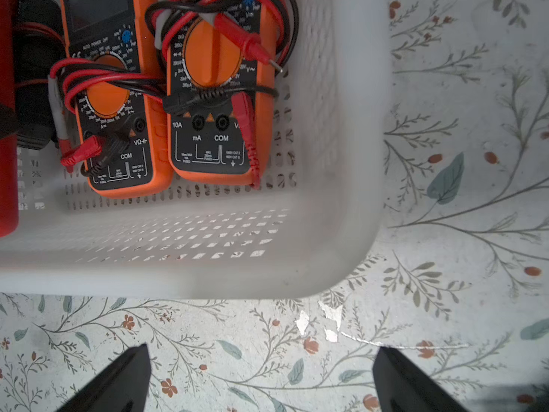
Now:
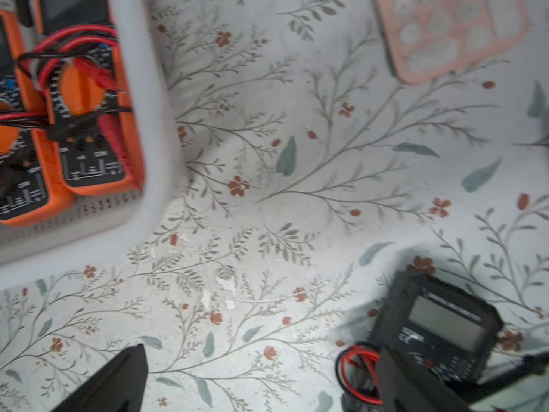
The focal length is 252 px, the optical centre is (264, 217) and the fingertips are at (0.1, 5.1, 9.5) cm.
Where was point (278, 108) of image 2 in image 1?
[448, 114]
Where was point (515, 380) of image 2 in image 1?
out of view
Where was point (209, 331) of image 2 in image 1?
[299, 358]
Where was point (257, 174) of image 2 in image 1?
[399, 194]
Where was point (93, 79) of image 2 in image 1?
[241, 46]
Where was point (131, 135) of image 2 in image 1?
[264, 123]
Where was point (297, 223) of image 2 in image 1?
[441, 265]
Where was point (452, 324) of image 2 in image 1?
out of view
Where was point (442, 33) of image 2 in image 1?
out of view
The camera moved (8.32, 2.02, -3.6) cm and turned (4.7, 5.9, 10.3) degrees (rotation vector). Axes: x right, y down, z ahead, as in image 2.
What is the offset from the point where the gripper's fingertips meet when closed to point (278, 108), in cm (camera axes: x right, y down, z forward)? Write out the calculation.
In image 1: (448, 114)
Lens distortion: small
Corrected for the turn = (448, 114) rotated by (-4.7, -5.9, -10.3) degrees = (389, 117)
Disparity in x = 389 − 278 = 111 px
Pixels from centre = 389 − 264 = 125 px
Depth = (focal length × move right − pixels from centre × move ahead) / disparity = (252 × 8.32 − 125 × (-3.6)) / 111 = (2096.64 − (-450)) / 111 = 2546.64 / 111 = 22.9 cm
Right of the camera ≈ 1.2 cm
Down from the camera ≈ -9.3 cm
Offset = (right, down, depth) − fingertips = (1.2, -9.3, 22.9) − (0.1, 5.1, 9.5) = (1.1, -14.4, 13.4) cm
Between the fingers? no
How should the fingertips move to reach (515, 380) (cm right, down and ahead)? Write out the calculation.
In image 1: out of view, so can't triangulate
Depth by eye ≈ 17.1 cm
Right of the camera ≈ 17.1 cm
Down from the camera ≈ 10.3 cm
Offset = (right, down, depth) − fingertips = (17.1, 10.3, 17.1) − (0.1, 5.1, 9.5) = (17.0, 5.2, 7.6) cm
Between the fingers? no
